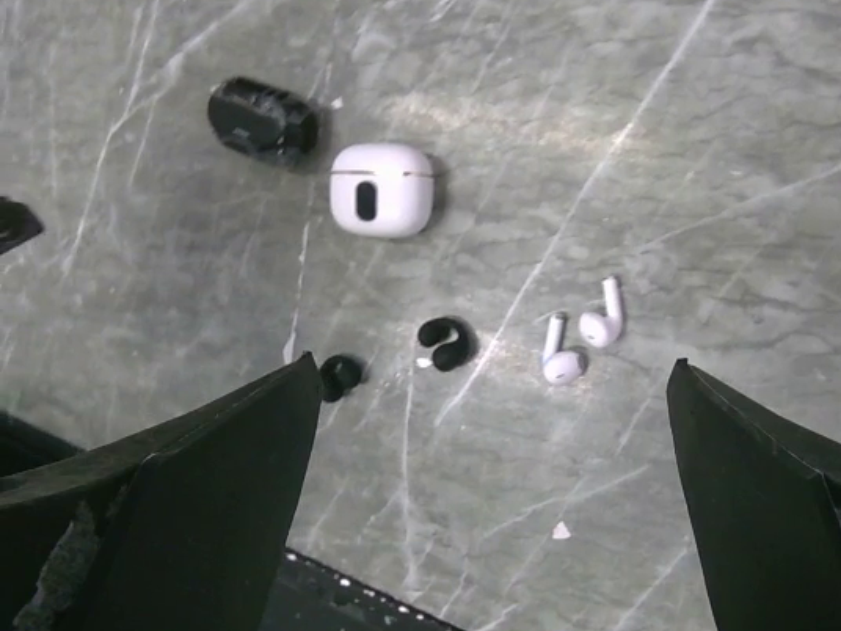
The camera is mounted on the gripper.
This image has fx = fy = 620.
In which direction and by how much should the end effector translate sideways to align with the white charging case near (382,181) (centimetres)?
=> left 5.7 cm
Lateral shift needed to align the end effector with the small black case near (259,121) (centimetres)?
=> left 12.5 cm
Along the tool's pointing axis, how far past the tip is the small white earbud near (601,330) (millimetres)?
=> roughly 80 mm
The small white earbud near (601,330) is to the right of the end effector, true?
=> yes
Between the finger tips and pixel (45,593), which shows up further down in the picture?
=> pixel (45,593)
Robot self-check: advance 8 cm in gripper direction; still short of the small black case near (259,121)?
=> yes
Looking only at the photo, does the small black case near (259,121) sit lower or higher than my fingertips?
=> higher
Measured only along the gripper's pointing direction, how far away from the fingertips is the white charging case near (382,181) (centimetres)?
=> roughly 14.5 cm
